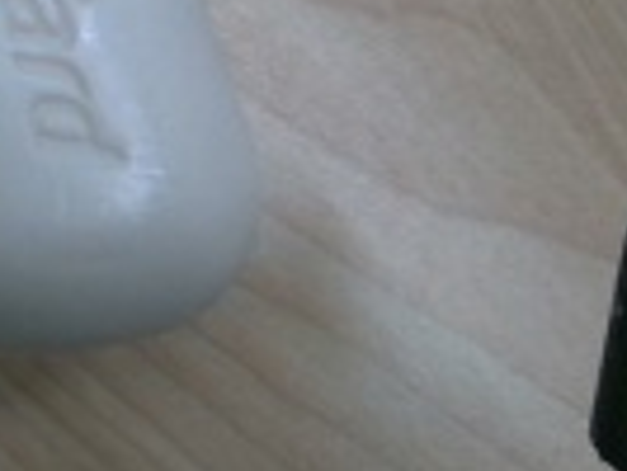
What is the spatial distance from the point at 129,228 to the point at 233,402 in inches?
1.61

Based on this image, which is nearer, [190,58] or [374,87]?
[190,58]

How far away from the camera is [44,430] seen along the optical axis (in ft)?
0.422

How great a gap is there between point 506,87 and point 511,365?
0.121 feet

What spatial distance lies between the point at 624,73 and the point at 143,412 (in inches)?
3.09

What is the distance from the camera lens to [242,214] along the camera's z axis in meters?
0.112

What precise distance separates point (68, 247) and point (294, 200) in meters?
0.043

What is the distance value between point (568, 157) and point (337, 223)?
0.107ft

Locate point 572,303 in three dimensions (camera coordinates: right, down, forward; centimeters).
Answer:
(3.3, 0.9, 14.8)

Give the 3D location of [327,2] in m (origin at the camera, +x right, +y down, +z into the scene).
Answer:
(0.001, -0.030, 0.136)

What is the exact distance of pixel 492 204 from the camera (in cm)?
14.4

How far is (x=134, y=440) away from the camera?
0.132 metres

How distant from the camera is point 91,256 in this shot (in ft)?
0.333

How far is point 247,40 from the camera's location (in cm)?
13.4

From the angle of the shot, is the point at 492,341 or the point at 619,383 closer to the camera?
the point at 619,383

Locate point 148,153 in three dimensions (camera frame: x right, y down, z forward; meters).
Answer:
(-0.016, -0.008, 0.102)

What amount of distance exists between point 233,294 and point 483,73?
0.044m

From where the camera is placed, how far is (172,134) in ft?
0.338

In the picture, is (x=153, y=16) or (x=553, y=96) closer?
(x=153, y=16)

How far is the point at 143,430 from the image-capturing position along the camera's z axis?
13.2 cm

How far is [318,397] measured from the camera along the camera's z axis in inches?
5.47
